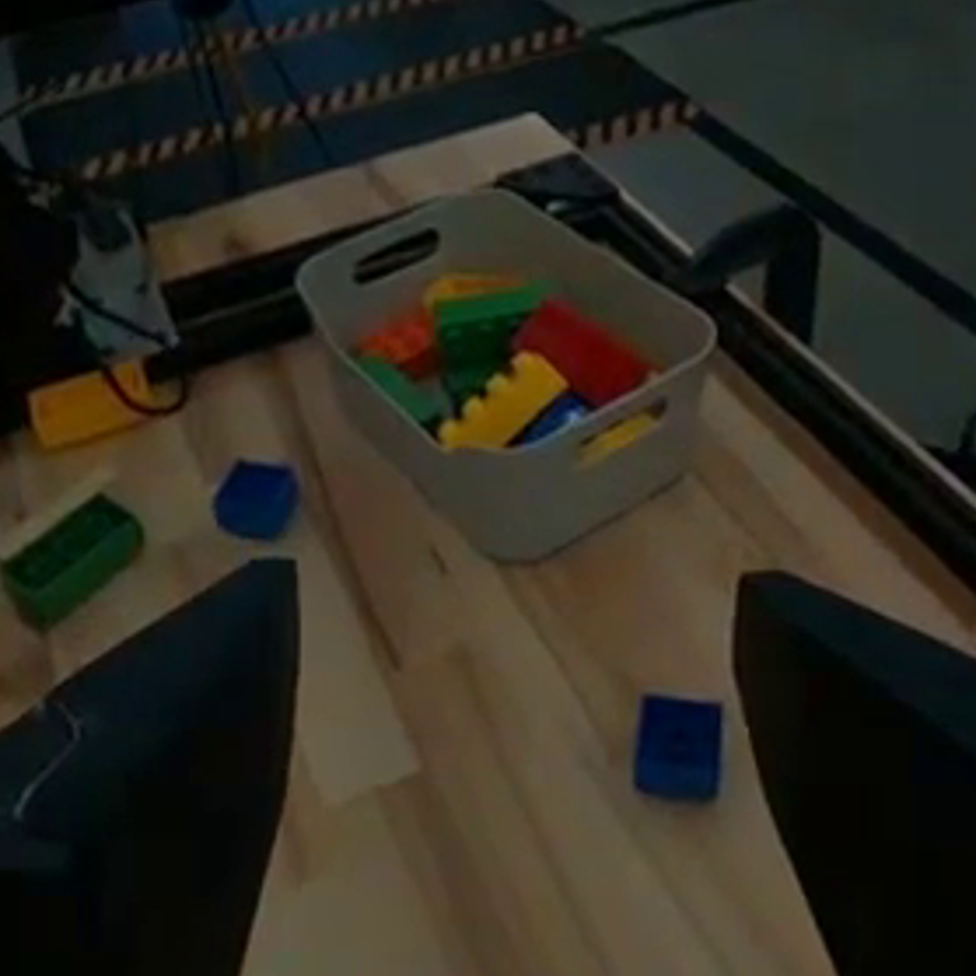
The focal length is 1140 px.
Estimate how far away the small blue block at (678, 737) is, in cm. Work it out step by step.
Real span ≈ 3.6 cm
Endpoints: (675, 799), (681, 701)
Span in pixels = √((681 - 675)² + (799 - 701)²) = 98 px
Distance from the camera = focal length × real span / span in pixels = 1140 × 3.6 / 98 = 41.9 cm
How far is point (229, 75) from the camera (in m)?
2.854
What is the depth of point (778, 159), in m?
2.348
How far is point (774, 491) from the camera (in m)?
0.554
